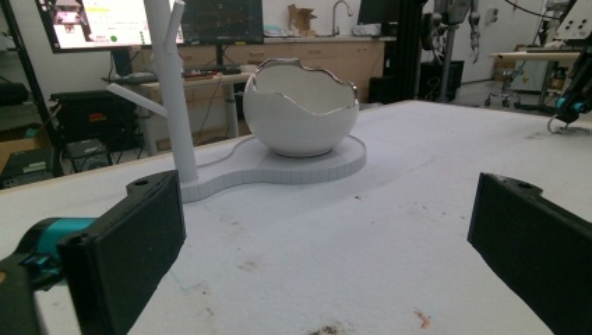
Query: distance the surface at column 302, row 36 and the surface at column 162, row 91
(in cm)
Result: 282 cm
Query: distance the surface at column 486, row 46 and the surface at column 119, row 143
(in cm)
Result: 494 cm
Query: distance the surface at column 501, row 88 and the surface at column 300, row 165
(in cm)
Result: 524 cm
